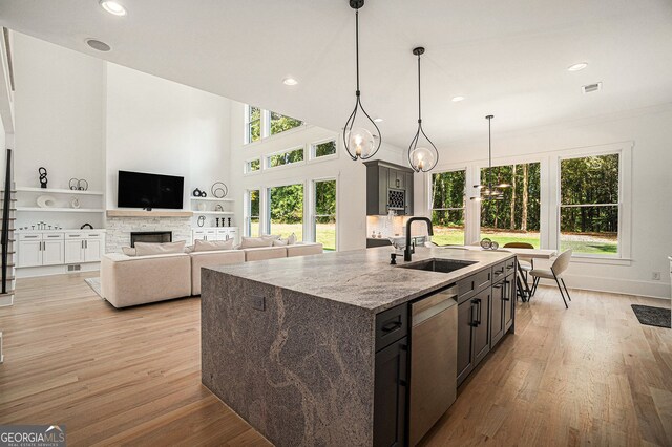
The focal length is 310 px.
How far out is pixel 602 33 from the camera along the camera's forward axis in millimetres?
2895

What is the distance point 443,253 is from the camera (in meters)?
3.18

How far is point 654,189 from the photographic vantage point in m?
4.86

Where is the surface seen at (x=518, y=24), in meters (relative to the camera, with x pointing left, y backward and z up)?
(-1.64, -2.77, 1.79)

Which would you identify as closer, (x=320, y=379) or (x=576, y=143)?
(x=320, y=379)

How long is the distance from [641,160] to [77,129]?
11766 mm

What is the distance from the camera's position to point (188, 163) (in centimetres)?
937

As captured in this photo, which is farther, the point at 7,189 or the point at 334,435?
the point at 7,189

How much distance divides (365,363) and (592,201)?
245 inches

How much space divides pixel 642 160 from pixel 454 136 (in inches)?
118

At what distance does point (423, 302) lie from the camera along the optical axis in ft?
5.18

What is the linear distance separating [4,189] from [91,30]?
3.02 metres

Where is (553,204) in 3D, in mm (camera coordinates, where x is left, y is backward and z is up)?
(-4083, -5781, 364)

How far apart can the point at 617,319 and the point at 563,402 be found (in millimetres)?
2613

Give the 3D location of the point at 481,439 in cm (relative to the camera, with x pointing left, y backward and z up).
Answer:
(-82, -174, -122)

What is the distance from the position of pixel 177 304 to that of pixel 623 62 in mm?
6327

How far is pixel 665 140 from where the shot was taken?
15.8ft

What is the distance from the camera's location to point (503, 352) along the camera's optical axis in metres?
2.91

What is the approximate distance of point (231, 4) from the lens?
2.52 m

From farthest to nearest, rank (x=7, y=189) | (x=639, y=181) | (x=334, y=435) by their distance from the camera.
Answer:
(x=639, y=181) → (x=7, y=189) → (x=334, y=435)

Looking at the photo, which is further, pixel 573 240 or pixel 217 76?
pixel 573 240

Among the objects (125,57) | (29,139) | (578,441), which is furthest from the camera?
(29,139)

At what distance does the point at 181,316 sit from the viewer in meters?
3.91
